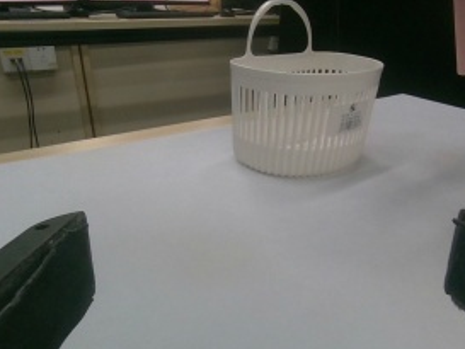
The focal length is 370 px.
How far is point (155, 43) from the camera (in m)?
1.483
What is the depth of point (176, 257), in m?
0.258
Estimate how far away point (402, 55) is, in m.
1.010
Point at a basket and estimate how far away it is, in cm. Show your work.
Position in the image: (305, 111)
Opposite edges: (231, 75), (372, 108)
Apparent size = √((372 − 231)² + (108 − 75)²) = 145 px
Real size ≈ 14.1 cm
Distance from the camera = focal length × real size / apparent size = 370 × 14.1 / 145 = 36.0 cm
